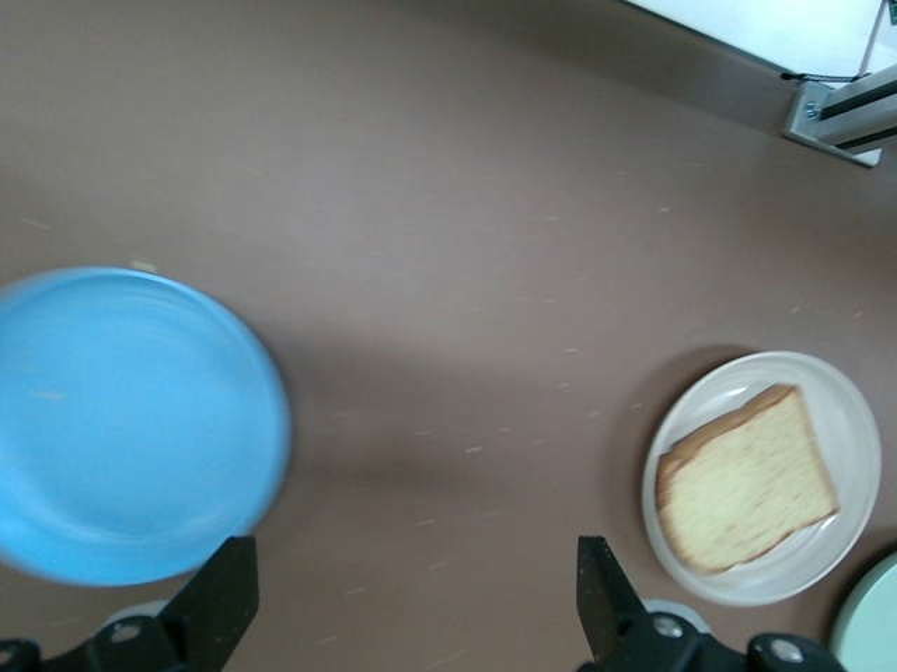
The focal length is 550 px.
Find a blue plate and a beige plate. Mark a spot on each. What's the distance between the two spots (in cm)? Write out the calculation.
Blue plate: pixel (126, 420), depth: about 35.0 cm
Beige plate: pixel (855, 434), depth: about 43.2 cm
Gap in the image plane: about 53.6 cm
Depth gap = 43.2 - 35.0 = 8.2 cm
Total distance = sqrt(gap in the image plane^2 + depth gap^2) = sqrt(53.6^2 + 8.2^2) = 54.2 cm
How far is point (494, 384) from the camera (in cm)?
39.6
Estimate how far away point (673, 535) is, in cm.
39.9
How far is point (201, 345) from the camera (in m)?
0.349
